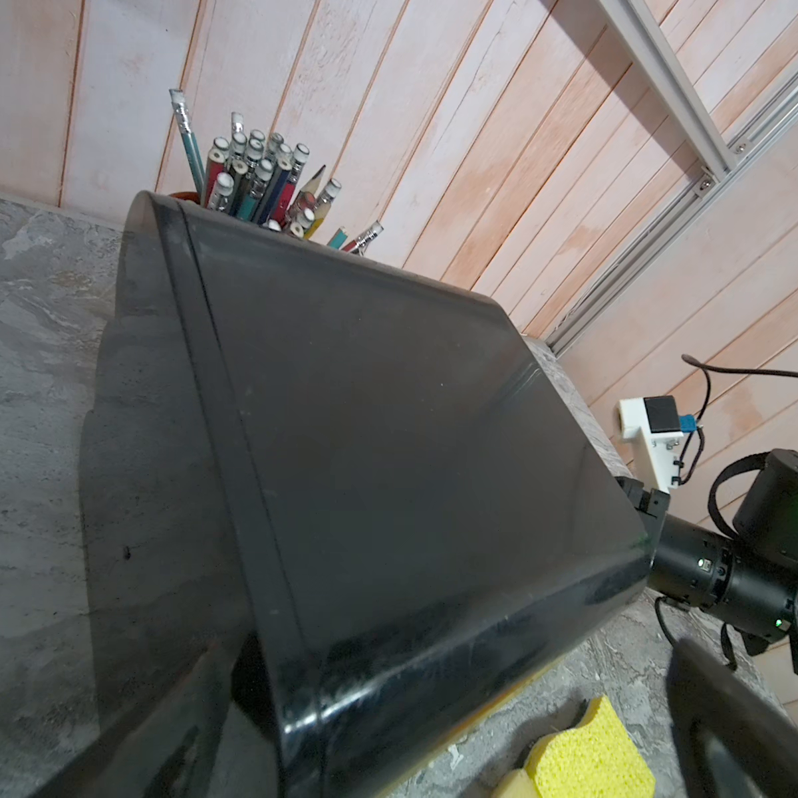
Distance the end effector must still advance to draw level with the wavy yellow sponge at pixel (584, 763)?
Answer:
11.1 cm ahead.
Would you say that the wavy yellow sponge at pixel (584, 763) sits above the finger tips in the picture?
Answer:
No.
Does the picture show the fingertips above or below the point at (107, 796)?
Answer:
In the picture, the fingertips are above the point at (107, 796).
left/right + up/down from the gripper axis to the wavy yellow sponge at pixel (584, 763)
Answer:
The alignment correction needed for the wavy yellow sponge at pixel (584, 763) in the end effector's frame is 9.6 cm right and 25.9 cm down.
